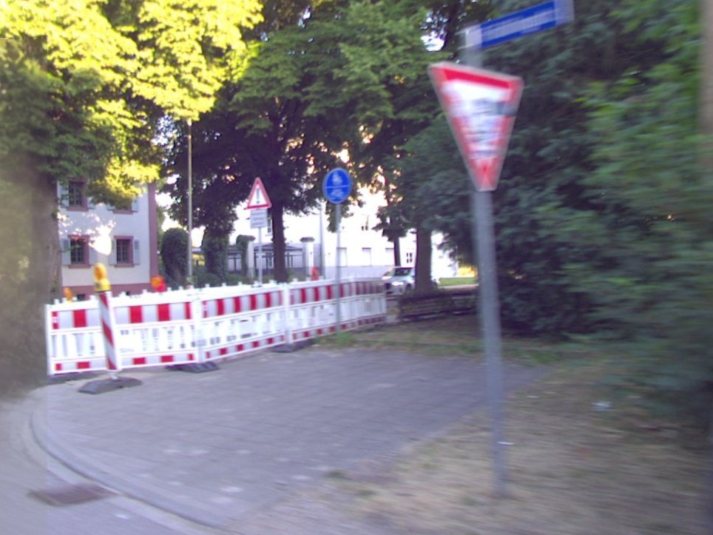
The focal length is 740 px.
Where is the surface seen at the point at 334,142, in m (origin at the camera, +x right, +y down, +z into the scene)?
(-1.07, -5.73, 35.08)

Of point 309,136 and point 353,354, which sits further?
point 309,136

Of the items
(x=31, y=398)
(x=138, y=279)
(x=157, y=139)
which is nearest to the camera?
(x=31, y=398)

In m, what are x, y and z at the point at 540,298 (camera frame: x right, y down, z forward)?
(2.84, 0.47, 12.09)

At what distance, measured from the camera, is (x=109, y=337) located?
928 centimetres

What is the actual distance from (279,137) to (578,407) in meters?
28.1

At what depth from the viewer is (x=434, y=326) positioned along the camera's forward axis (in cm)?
1556

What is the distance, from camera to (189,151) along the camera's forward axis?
3144cm

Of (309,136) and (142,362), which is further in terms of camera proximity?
(309,136)

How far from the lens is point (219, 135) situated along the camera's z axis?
2984 cm

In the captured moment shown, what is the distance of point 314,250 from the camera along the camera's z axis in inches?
2254

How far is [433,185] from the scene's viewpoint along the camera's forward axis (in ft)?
42.5

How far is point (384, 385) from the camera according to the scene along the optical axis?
887 centimetres

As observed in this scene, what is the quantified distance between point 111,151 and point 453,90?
2208 cm

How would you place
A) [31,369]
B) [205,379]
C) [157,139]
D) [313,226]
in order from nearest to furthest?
1. [205,379]
2. [31,369]
3. [157,139]
4. [313,226]

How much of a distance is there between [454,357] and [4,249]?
29.5 meters

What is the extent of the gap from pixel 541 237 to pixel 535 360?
1744mm

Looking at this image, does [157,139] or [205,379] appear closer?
[205,379]

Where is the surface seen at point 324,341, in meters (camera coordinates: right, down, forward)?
(-0.56, 1.23, 12.64)

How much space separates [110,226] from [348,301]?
2901 cm

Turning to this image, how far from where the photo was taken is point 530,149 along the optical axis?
1178 cm

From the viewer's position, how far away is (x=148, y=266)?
4166cm

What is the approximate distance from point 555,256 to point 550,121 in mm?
2092
